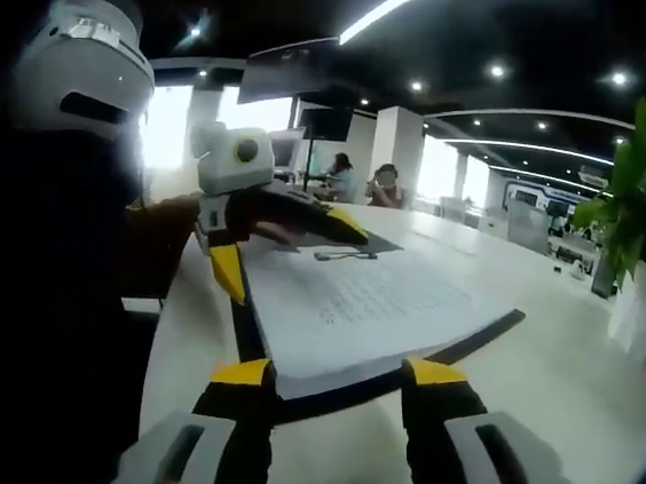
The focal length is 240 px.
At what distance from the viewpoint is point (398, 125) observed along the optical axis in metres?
4.197

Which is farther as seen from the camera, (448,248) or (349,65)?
(349,65)

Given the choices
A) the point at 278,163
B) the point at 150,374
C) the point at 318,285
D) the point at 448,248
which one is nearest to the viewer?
the point at 150,374

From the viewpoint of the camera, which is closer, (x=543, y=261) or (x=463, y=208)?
(x=543, y=261)

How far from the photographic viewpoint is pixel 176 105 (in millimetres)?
3443

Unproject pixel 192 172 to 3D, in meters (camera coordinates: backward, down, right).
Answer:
(-4.010, -1.349, -2.514)

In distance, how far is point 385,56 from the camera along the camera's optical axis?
2.626 m

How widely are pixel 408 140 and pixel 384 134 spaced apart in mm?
509

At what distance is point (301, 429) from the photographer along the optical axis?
0.092 m

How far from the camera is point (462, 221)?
9.168 ft

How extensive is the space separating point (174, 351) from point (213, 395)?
85 millimetres

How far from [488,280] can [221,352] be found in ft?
1.285

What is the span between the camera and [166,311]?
167 mm

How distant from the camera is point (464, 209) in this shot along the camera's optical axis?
9.149 ft

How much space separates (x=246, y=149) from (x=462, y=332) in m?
0.267

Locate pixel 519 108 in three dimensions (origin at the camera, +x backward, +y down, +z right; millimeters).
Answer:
(-2488, -2279, 3189)

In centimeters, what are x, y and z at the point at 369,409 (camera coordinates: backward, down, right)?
(-10.8, 9.3, 2.4)

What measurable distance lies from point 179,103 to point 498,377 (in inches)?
205.83

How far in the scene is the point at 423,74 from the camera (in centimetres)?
284.0

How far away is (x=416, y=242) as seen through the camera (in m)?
0.534

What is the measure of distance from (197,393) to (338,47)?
4.239 ft

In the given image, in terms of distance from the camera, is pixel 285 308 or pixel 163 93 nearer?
pixel 285 308

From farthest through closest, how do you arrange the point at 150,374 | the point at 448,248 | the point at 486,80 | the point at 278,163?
the point at 486,80 > the point at 278,163 > the point at 448,248 > the point at 150,374
